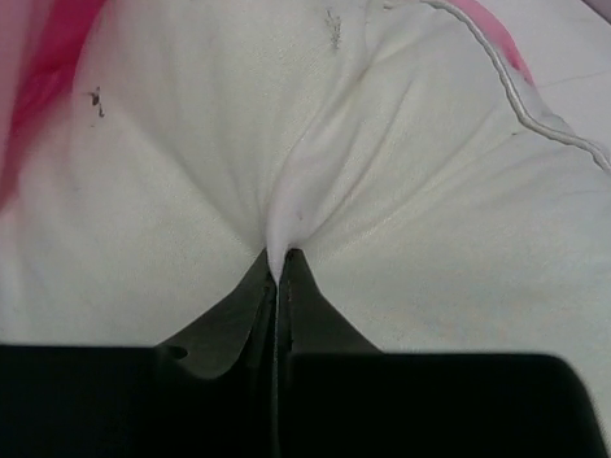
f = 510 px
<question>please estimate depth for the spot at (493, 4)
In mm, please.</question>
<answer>385 mm</answer>
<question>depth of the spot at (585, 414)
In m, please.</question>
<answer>0.031 m</answer>
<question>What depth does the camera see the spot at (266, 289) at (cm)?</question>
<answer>10.9 cm</answer>
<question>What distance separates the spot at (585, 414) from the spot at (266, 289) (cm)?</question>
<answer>8.2 cm</answer>
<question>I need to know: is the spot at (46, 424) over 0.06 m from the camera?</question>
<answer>No</answer>
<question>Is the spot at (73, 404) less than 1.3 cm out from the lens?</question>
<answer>No</answer>
